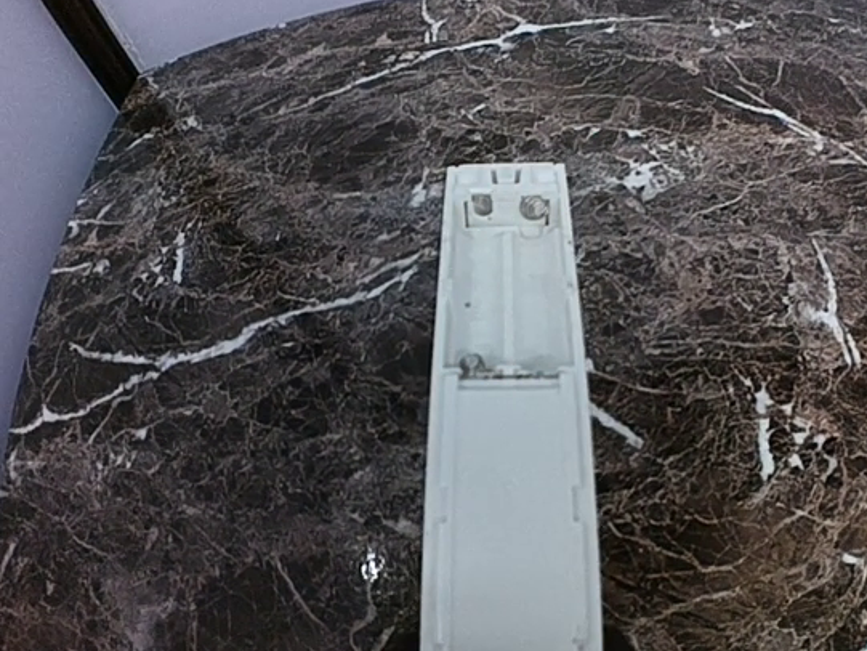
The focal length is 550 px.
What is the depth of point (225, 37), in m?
0.41
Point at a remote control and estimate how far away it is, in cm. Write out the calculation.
Position in the image: (510, 505)
Opposite edges: (427, 453), (592, 453)
Size in pixels = 592 - 427 = 165 px
Real size ≈ 2.8 cm
Distance from the camera = focal length * real size / size in pixels = 550 * 2.8 / 165 = 9.3 cm
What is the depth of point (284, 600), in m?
0.20
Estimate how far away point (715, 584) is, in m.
0.19
